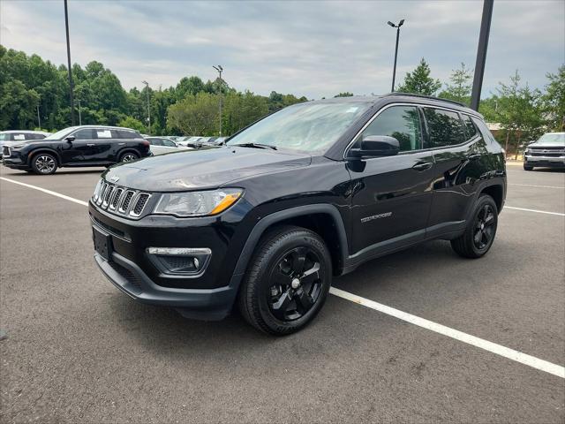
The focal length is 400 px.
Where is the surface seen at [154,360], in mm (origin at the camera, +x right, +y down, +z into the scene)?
(-803, 936, 2488)

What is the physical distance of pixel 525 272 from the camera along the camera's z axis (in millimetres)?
4285

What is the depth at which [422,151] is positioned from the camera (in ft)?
12.1

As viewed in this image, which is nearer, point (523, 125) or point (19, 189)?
point (19, 189)

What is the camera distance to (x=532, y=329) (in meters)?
2.98

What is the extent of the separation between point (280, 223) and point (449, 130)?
2425mm

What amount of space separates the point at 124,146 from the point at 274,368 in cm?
1326

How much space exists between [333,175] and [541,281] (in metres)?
2.71

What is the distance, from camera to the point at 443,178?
3867 millimetres

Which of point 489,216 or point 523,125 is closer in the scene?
point 489,216

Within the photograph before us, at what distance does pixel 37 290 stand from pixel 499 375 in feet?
12.1

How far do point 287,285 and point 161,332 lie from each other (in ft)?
3.18

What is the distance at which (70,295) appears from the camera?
3.43 meters

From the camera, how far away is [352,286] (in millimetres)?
3748

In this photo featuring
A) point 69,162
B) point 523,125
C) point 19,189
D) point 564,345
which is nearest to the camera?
point 564,345

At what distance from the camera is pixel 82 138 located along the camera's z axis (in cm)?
1330

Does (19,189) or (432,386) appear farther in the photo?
(19,189)

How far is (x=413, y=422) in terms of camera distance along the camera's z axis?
6.53 ft

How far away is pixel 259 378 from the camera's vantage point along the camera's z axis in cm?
233

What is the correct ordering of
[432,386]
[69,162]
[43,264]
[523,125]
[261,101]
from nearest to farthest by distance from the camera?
[432,386]
[43,264]
[69,162]
[523,125]
[261,101]

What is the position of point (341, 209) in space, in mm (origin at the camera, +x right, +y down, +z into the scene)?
(435, -16, 2934)

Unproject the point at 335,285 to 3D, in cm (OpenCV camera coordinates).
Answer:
(51, 70, 377)

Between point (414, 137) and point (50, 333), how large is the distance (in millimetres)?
3378
